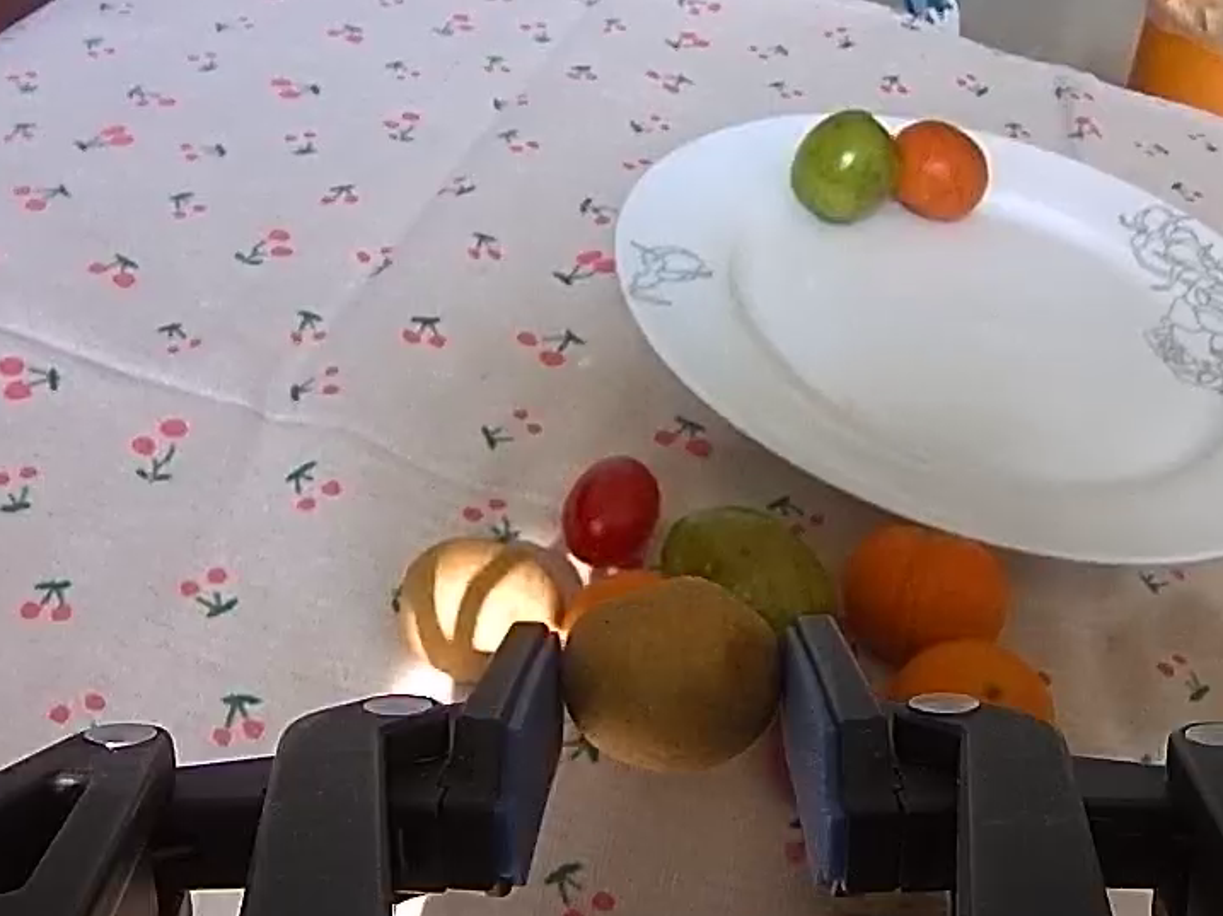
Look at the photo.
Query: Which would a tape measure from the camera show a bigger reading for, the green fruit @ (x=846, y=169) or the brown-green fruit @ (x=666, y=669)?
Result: The green fruit.
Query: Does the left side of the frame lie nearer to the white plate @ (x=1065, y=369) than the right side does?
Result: No.
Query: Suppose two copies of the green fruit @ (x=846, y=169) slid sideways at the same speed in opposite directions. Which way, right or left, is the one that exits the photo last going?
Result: Left.
